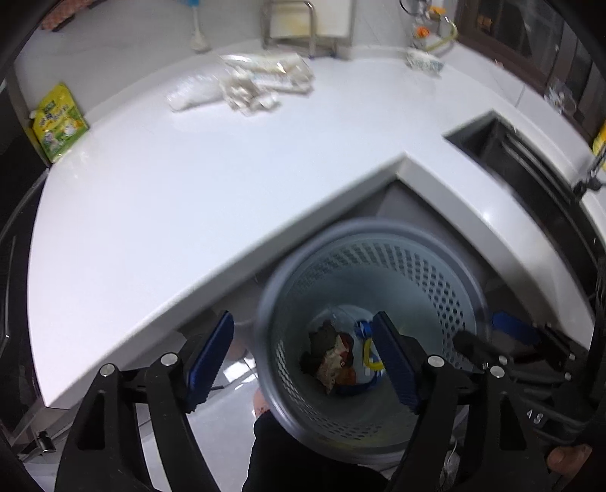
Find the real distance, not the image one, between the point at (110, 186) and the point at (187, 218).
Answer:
15.1 centimeters
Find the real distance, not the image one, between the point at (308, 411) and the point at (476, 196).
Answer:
29.9 centimeters
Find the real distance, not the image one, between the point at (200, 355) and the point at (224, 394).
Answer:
91.6 centimeters
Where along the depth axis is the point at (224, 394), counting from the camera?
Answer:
77.2 centimeters
